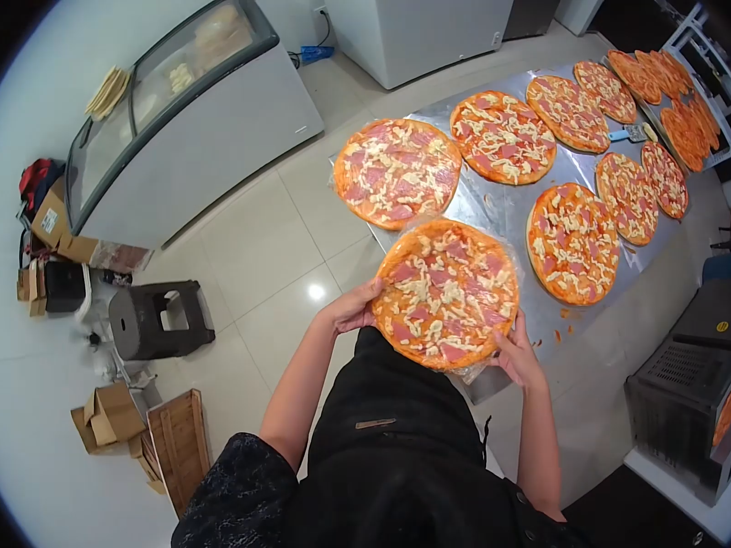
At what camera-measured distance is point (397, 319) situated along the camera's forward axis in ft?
1.474

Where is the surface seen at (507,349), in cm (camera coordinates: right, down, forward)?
(22.5, 11.8, 39.1)

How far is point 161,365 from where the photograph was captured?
1.476 m

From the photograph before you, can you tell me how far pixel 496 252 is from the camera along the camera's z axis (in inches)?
16.81

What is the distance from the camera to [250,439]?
0.234m

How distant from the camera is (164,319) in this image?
1.517m

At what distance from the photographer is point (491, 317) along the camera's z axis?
418mm

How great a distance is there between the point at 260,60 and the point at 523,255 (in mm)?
1041

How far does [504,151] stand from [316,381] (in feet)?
1.872

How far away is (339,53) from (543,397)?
6.850 ft

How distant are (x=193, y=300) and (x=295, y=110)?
1120 mm

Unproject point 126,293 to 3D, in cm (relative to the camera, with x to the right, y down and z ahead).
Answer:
(-114.6, 7.2, 97.1)

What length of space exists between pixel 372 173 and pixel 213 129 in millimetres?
875

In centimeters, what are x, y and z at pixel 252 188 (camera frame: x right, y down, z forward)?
(-65.2, -49.4, 147.3)

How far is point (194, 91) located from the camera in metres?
0.697

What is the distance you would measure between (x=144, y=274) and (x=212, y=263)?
765 millimetres

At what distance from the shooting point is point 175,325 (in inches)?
62.26

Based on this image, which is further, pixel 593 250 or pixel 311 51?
pixel 311 51

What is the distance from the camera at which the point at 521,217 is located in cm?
49.6

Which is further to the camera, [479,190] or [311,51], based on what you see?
[311,51]
